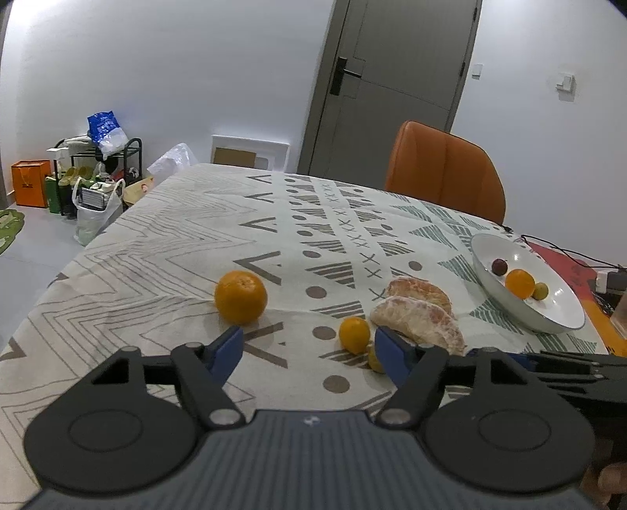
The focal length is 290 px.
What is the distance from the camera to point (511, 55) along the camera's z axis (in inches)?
37.74

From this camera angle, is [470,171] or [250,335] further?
[470,171]

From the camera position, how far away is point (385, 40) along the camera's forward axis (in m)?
1.291

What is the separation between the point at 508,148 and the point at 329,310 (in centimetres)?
142.4

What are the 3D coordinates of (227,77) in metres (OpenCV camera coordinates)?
(-0.478, -1.049, 1.370)

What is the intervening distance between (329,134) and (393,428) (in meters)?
1.740

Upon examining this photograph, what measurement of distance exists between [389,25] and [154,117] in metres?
1.503

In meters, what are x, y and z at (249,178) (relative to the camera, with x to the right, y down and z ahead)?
(-0.104, -0.139, 0.468)

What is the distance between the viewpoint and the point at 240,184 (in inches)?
17.09

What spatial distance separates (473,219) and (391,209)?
25.1cm

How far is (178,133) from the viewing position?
4.947 ft

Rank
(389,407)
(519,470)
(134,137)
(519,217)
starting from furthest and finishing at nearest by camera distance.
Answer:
(134,137), (519,217), (389,407), (519,470)

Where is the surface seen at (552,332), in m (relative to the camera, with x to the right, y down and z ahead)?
(0.286, 0.083, 0.249)

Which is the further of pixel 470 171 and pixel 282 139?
pixel 282 139

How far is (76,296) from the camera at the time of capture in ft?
0.588

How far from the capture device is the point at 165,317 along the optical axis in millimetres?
194

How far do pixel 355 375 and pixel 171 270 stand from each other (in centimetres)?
17.6

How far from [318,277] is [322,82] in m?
1.550

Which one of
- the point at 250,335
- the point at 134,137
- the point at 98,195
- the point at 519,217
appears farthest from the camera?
the point at 134,137

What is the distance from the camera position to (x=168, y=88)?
4.418ft

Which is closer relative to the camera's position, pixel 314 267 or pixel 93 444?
pixel 93 444

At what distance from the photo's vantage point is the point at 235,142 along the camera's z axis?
61.31 inches

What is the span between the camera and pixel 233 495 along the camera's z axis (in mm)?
36
